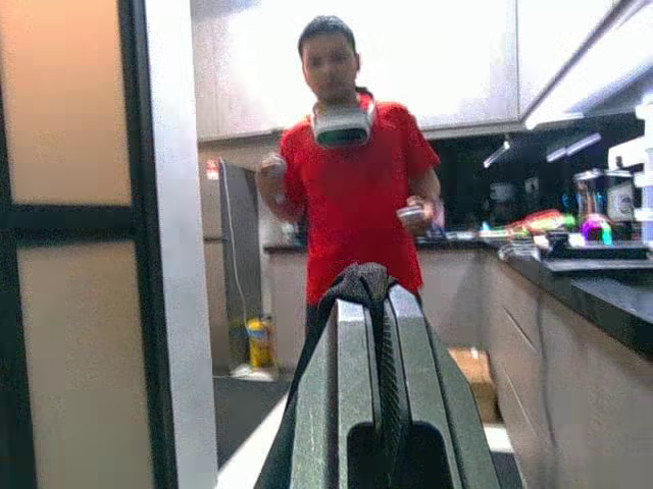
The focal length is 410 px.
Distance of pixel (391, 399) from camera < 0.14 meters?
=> Yes
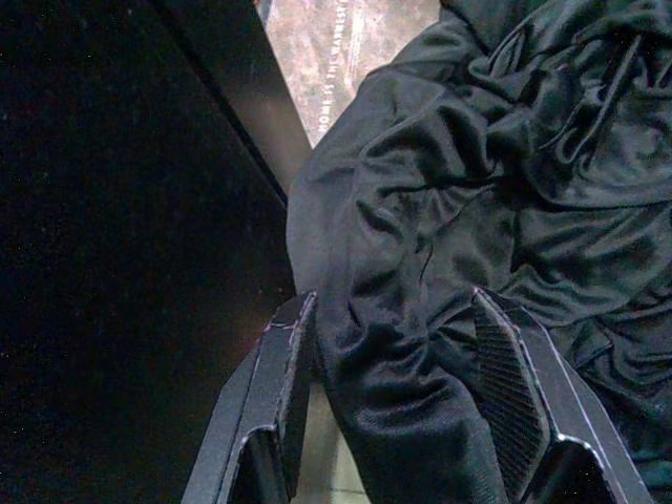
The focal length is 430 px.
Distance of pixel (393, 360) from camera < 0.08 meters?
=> No
